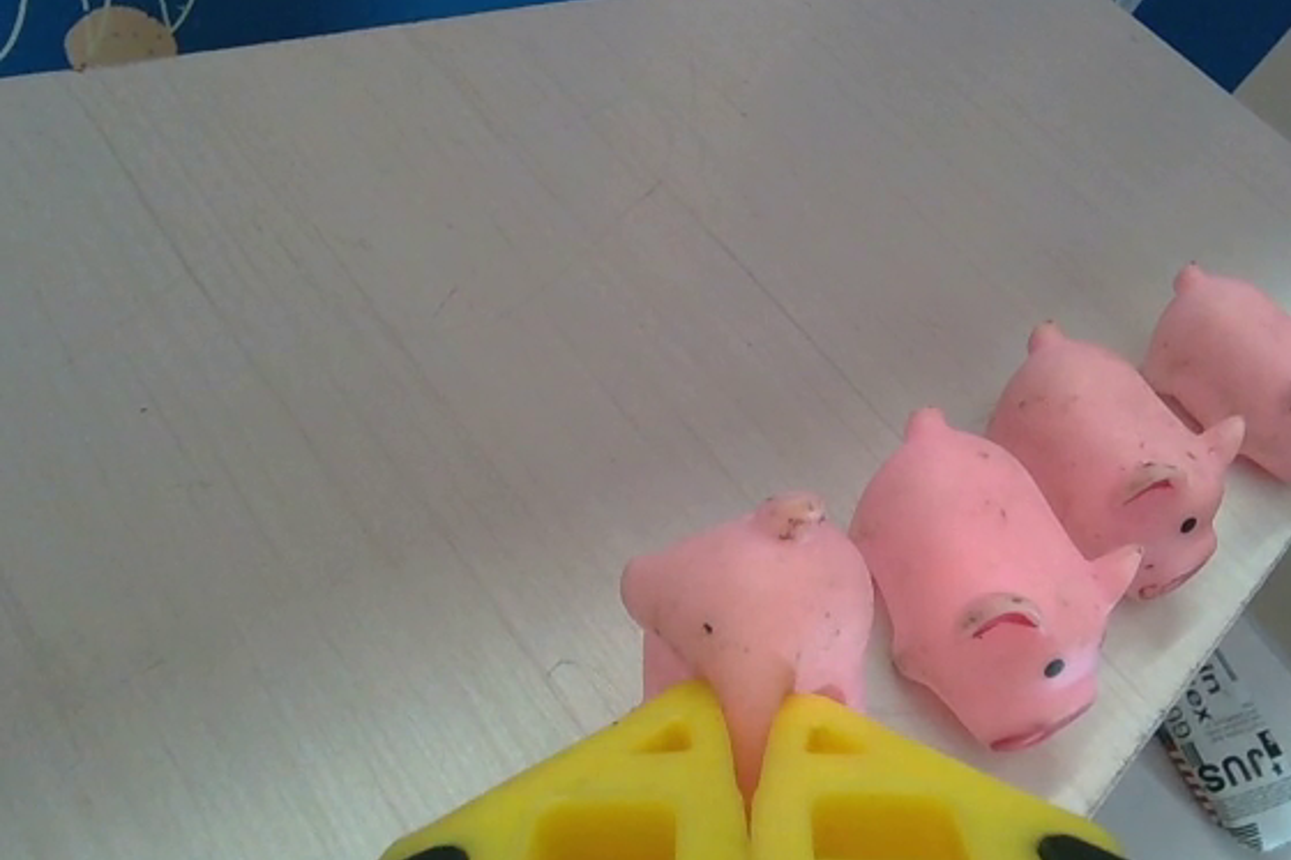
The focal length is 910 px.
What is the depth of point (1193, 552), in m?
0.152
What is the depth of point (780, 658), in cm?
9.3
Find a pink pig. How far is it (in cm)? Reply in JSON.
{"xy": [997, 602], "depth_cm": 12.0}
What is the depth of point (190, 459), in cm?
12.2
